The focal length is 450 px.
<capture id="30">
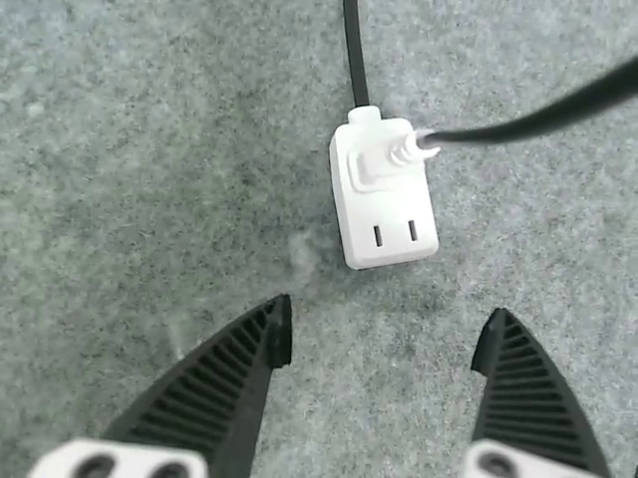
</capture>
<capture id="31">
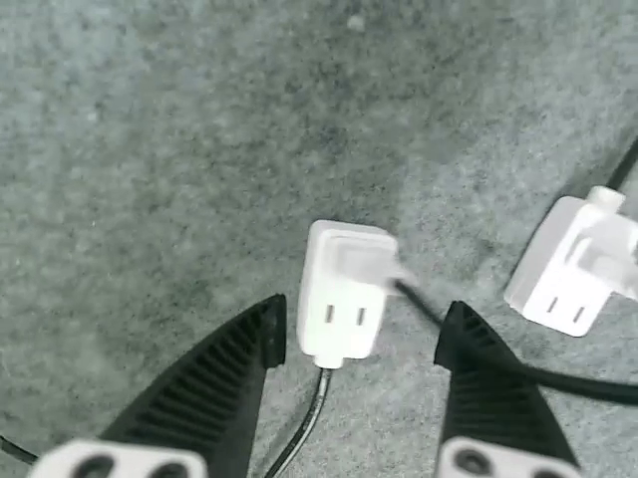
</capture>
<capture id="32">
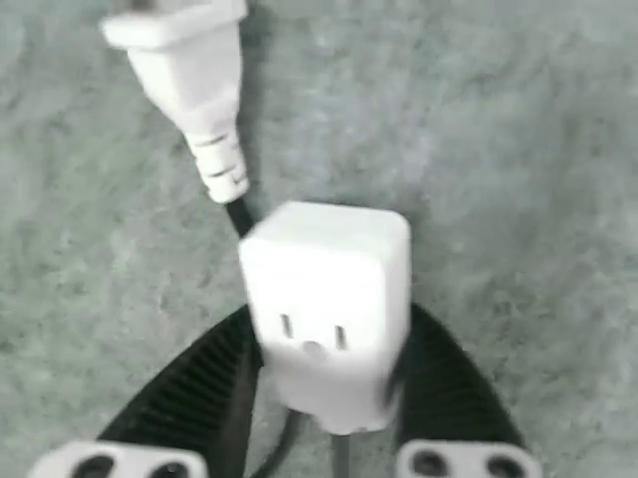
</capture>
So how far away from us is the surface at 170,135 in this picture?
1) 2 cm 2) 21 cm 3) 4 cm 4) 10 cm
4) 10 cm

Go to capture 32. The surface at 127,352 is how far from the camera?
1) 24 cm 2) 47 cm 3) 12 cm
3) 12 cm

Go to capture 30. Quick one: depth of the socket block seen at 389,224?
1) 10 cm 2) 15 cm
2) 15 cm

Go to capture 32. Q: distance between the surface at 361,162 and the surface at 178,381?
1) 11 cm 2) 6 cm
2) 6 cm

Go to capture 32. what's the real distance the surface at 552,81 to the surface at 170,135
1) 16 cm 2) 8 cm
2) 8 cm

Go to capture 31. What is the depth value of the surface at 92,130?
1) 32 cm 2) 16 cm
2) 16 cm

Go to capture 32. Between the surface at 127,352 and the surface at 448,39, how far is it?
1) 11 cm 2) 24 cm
1) 11 cm

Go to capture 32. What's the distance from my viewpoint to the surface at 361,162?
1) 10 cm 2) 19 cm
1) 10 cm

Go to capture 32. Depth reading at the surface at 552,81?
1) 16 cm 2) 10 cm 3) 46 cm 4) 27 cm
2) 10 cm

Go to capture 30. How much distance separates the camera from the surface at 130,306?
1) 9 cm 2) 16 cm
2) 16 cm

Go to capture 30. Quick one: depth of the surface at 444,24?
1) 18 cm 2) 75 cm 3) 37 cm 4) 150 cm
1) 18 cm

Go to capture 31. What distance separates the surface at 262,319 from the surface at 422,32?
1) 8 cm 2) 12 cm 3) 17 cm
2) 12 cm

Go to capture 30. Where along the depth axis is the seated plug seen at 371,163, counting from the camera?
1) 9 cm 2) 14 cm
2) 14 cm

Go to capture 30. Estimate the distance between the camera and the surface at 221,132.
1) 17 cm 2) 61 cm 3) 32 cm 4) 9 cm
1) 17 cm

